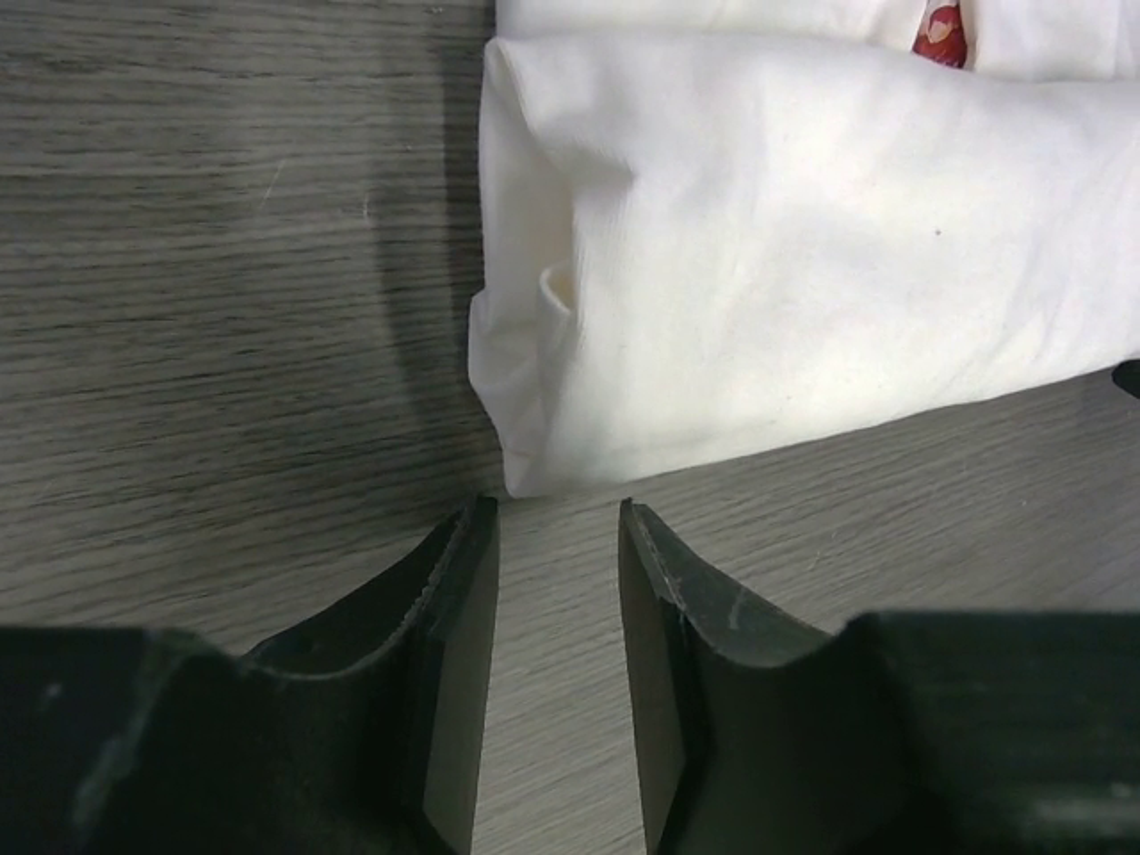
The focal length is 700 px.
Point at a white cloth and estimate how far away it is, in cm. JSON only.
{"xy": [761, 241], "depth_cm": 12.7}
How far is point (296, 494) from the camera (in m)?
0.132
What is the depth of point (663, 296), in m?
0.118
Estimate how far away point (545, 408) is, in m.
0.120
